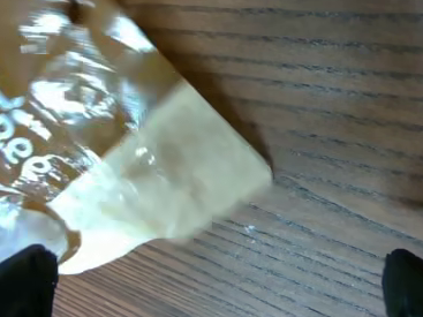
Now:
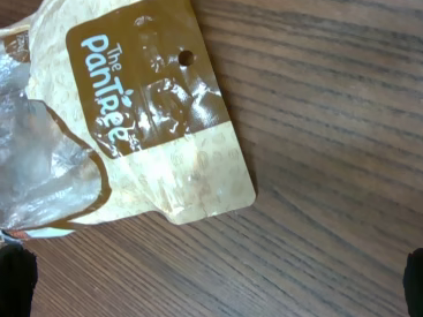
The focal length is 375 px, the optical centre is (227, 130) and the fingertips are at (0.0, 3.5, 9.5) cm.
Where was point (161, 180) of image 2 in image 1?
[131, 199]
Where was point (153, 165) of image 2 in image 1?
[109, 185]
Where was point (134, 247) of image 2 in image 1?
[128, 292]
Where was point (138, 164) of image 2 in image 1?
[87, 192]
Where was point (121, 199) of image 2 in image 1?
[98, 241]
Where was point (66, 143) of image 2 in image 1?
out of view
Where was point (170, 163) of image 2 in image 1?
[128, 175]
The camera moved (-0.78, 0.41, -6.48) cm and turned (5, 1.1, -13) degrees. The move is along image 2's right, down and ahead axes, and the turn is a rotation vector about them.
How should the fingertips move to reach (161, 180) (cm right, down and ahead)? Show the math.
Match in image 1: (131, 199)
Lens distortion: small
With the camera's turn undone = (131, 199) rotated by (-5, -1.1, 13) degrees = (104, 209)
Disparity in x = 104 − 161 = -57 px
Pixels from centre = 104 − 227 = -123 px
Depth = (focal length × move right − pixels from centre × move ahead) ÷ disparity = (375 × (-0.78) − (-123) × (-6.48)) ÷ (-57) = (-292.5 − 797.04) ÷ (-57) = -1089.54 ÷ (-57) = 19.1 cm
Right of the camera = (x − centre x) × depth ÷ focal length = (161 − 227) × 19.1 ÷ 375 = -3.4 cm
Down from the camera = (y − centre y) × depth ÷ focal length = (180 − 130) × 19.1 ÷ 375 = 2.5 cm
From the fingertips = (right, down, depth) − fingertips = (-3.4, 2.5, 19.1) − (0.0, 3.5, 9.5) = (-3.4, -1.0, 9.6) cm
Between the fingers? no
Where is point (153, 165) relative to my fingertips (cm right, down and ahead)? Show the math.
Match in image 1: (109, 185)
Lens distortion: small
With the camera's turn undone = (109, 185) rotated by (-5, -1.1, 13) degrees = (86, 190)
Disparity in x = 86 − 153 = -67 px
Pixels from centre = 86 − 227 = -141 px
Depth = (focal length × move right − pixels from centre × move ahead) ÷ disparity = (375 × (-0.78) − (-141) × (-6.48)) ÷ (-67) = (-292.5 − 913.68) ÷ (-67) = -1206.18 ÷ (-67) = 18.0 cm
Right of the camera = (x − centre x) × depth ÷ focal length = (153 − 227) × 18.0 ÷ 375 = -3.6 cm
Down from the camera = (y − centre y) × depth ÷ focal length = (165 − 130) × 18.0 ÷ 375 = 1.7 cm
From the fingertips = (right, down, depth) − fingertips = (-3.6, 1.7, 18.0) − (0.0, 3.5, 9.5) = (-3.6, -1.8, 8.5) cm
Between the fingers? no
